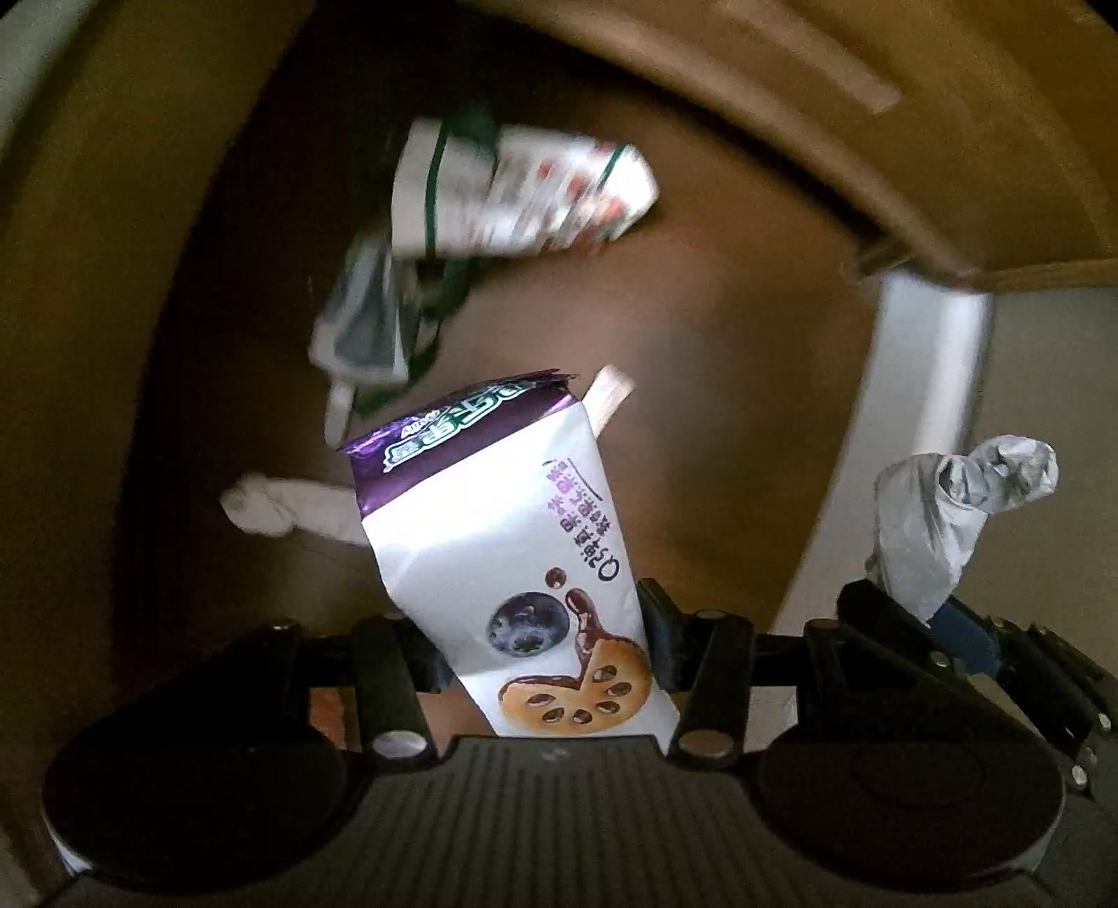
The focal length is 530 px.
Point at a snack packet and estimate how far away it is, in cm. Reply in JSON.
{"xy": [479, 508], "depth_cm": 9.9}
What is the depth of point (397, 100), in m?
0.307
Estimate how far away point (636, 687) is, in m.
0.117
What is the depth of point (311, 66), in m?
0.275
